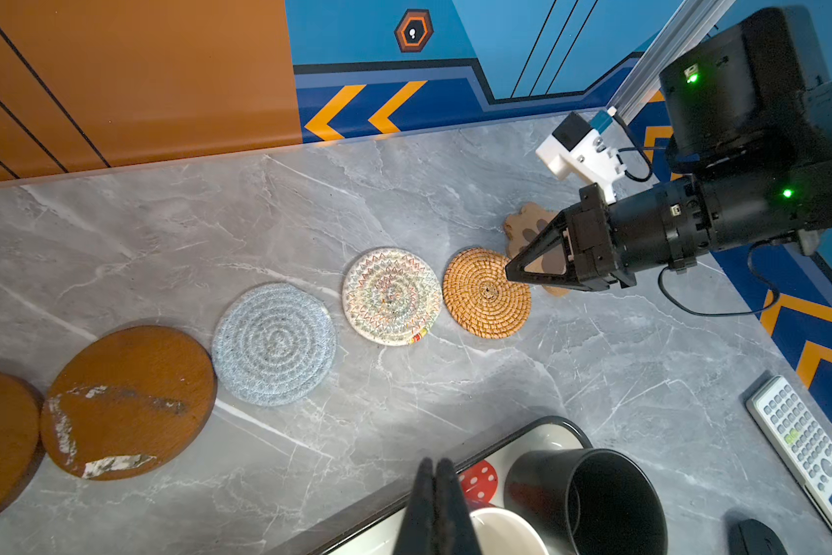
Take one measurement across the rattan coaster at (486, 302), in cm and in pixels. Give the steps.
Physical size ≈ 10.6 cm
Opposite edges: (457, 255), (513, 333)
Size in the image = √((513 - 457)² + (333 - 255)²) = 96 px
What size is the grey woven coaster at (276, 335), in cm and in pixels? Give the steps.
Physical size ≈ 10.7 cm
Opposite edges: (234, 302), (313, 388)
Size in the image = √((313 - 234)² + (388 - 302)²) = 117 px
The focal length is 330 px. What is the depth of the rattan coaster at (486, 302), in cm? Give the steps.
Depth = focal length · physical size / size in the image = 330 · 10.6 / 96 = 36.4 cm
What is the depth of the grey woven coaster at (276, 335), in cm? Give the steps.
Depth = focal length · physical size / size in the image = 330 · 10.7 / 117 = 30.2 cm
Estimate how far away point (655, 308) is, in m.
0.449
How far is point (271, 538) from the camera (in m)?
0.256
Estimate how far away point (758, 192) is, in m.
0.207
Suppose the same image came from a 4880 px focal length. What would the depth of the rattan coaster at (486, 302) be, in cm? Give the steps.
Depth = focal length · physical size / size in the image = 4880 · 10.6 / 96 = 538.8 cm
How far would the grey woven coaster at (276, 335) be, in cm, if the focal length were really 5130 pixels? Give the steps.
Depth = focal length · physical size / size in the image = 5130 · 10.7 / 117 = 469.2 cm
